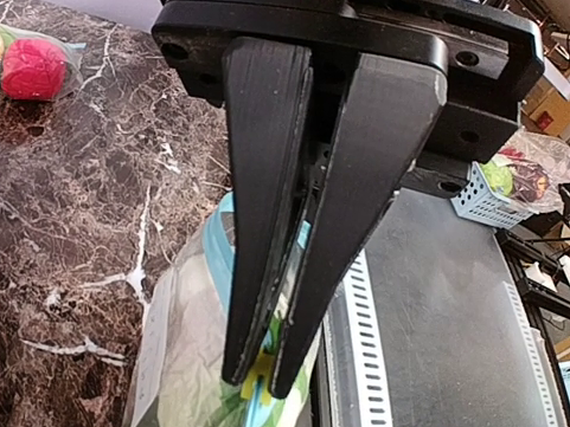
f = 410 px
- distance between the red fruit located at 34,71 and pixel 186,376: 33.4 cm.
- est. distance pixel 481,169 to the white radish located at 189,383: 64.4 cm.
- larger camera distance pixel 414,261 or pixel 318,379: Pixel 414,261.
- viewer distance to pixel 59,425: 19.5 cm.
- camera depth of the white radish located at 189,383: 11.1 cm.
